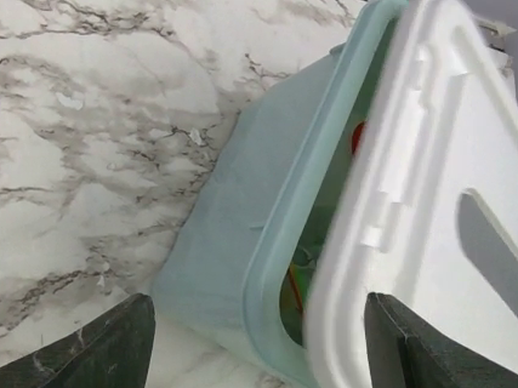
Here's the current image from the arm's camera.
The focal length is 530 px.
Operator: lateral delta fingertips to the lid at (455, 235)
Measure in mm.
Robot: 89 mm to the right.
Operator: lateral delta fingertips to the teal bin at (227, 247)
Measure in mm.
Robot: 23 mm to the left.
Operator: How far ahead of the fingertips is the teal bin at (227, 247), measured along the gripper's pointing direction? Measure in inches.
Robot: 3.5 in more.
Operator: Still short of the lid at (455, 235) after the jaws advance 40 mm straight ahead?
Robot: Yes.
